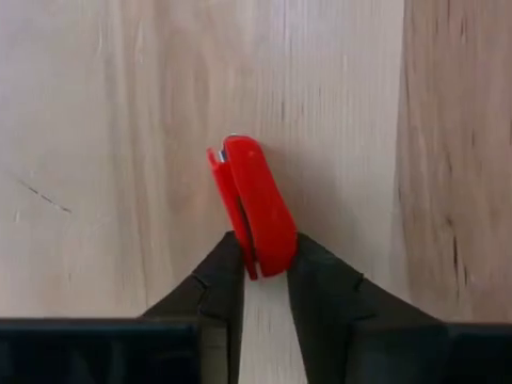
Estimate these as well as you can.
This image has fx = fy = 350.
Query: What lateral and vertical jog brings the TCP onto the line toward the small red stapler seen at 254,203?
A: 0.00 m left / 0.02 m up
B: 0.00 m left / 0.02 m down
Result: A
